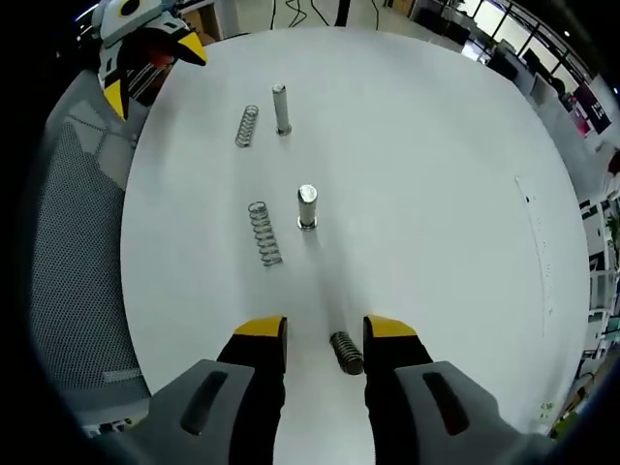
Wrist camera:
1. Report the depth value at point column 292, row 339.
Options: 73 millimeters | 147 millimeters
147 millimeters
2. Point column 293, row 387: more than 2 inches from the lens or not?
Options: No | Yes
Yes
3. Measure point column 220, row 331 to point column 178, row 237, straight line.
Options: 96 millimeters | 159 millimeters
96 millimeters
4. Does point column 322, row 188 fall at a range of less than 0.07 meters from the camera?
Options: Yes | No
No
